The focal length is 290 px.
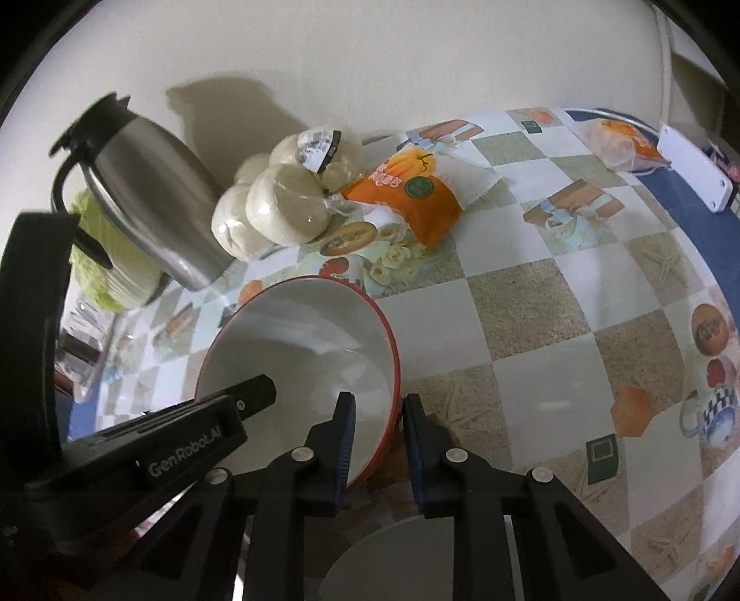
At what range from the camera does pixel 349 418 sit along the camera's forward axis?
0.335 ft

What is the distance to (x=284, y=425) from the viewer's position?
6.56 inches

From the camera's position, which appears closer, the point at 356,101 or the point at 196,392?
the point at 196,392

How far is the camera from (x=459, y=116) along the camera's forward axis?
277mm

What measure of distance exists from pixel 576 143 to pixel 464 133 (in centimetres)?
13.4

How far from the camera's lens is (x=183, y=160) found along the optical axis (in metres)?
0.21

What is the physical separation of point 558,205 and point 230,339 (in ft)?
0.84

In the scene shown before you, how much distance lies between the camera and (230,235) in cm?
23.3

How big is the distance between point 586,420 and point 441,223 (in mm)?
159

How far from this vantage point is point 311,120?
0.28m

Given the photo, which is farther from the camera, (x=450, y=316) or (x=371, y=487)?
(x=450, y=316)

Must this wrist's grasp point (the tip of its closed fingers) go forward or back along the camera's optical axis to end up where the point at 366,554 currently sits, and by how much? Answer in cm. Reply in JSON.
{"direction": "back", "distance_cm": 4.6}

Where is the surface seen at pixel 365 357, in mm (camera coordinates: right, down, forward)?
(-6, 18, 165)

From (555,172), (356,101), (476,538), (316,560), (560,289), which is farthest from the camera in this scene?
(356,101)

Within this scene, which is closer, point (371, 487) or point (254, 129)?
point (371, 487)

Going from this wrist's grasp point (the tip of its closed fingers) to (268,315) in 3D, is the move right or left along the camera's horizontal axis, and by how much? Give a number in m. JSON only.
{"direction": "left", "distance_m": 0.060}

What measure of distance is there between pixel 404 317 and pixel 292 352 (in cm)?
7.4

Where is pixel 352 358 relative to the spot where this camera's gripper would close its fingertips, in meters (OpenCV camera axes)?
(-0.015, -0.017, 0.040)

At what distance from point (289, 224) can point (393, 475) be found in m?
0.20

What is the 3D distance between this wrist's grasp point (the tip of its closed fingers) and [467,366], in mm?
59

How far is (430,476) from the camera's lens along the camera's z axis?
0.07 m

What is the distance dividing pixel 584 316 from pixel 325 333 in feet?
0.51

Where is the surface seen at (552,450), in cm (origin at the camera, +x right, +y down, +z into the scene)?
(9.2, 6.5, 11.6)

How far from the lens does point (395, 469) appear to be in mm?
142

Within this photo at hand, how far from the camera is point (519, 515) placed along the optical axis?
61mm

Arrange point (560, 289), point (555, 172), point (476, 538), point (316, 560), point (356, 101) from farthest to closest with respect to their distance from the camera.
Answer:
point (356, 101), point (555, 172), point (560, 289), point (316, 560), point (476, 538)

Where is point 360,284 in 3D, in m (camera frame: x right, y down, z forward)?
(-0.011, -0.031, 0.208)
